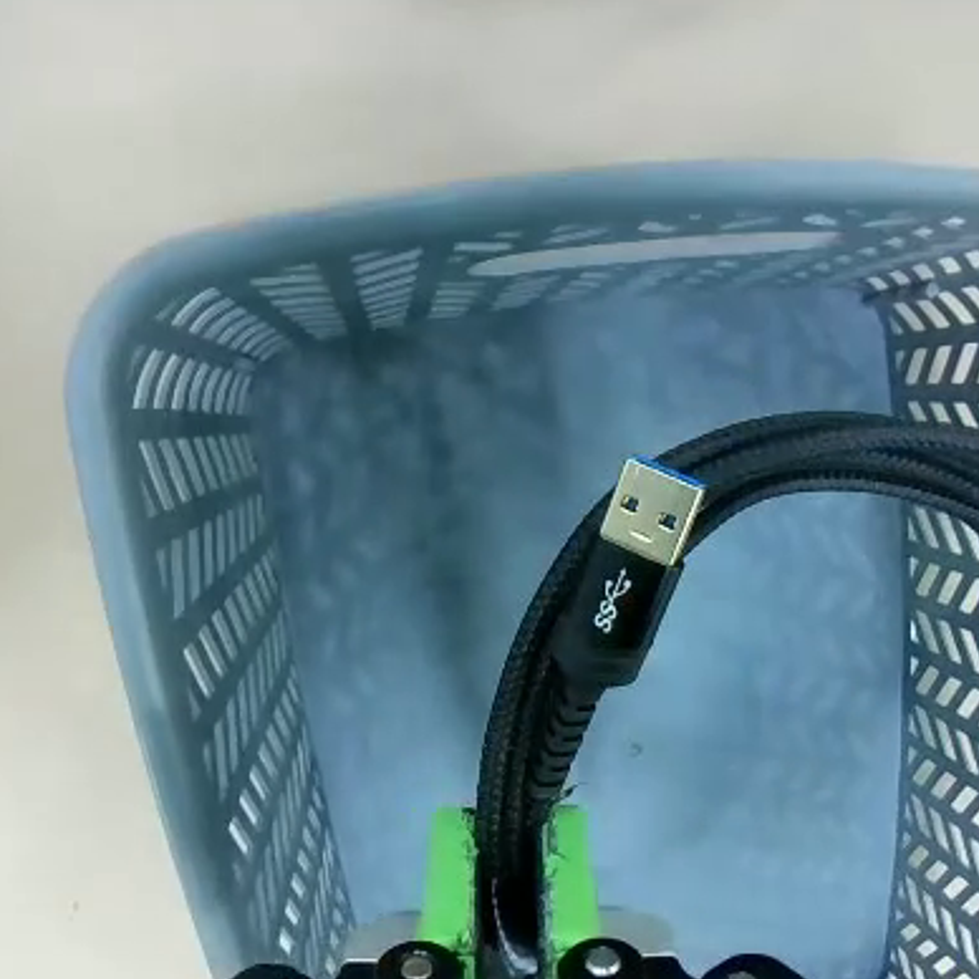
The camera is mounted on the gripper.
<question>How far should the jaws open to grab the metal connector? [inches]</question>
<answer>0.4 inches</answer>
